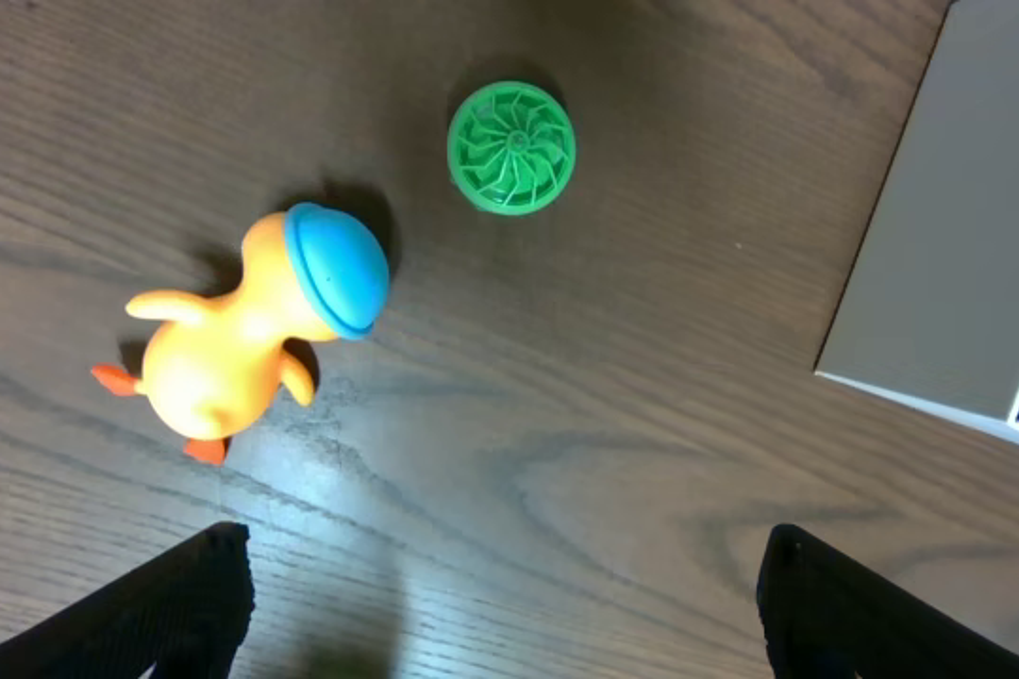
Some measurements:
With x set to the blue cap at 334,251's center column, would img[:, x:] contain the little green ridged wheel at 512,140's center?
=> yes
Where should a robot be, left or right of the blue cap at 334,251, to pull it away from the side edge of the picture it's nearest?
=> right
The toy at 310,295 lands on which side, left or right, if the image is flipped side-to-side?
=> right
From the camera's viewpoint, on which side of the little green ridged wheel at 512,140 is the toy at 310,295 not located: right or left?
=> right
